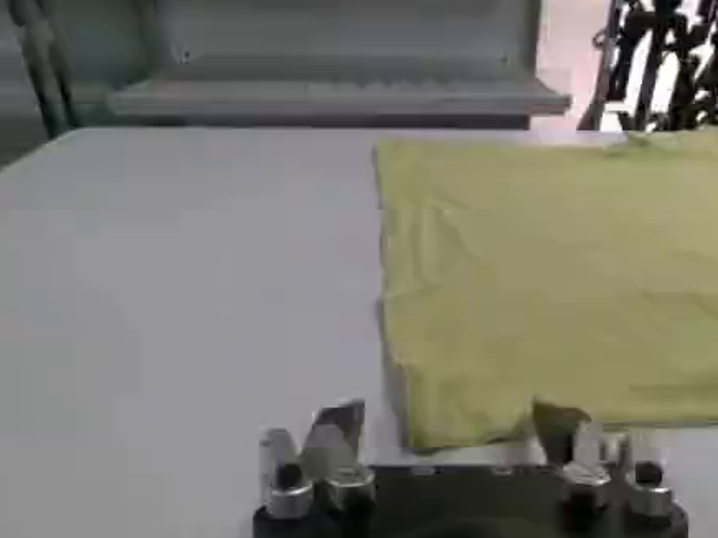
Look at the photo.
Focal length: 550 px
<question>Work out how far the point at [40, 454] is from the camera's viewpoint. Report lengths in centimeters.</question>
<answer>22.3 cm.</answer>
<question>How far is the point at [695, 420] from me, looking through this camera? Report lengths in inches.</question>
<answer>8.7 in.</answer>
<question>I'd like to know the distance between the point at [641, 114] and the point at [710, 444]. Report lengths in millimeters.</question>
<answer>1189 mm.</answer>
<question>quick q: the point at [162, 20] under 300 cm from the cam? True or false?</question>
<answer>True.</answer>
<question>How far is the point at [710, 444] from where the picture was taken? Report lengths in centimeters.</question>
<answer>21.0 cm.</answer>
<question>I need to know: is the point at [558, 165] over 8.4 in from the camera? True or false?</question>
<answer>True.</answer>
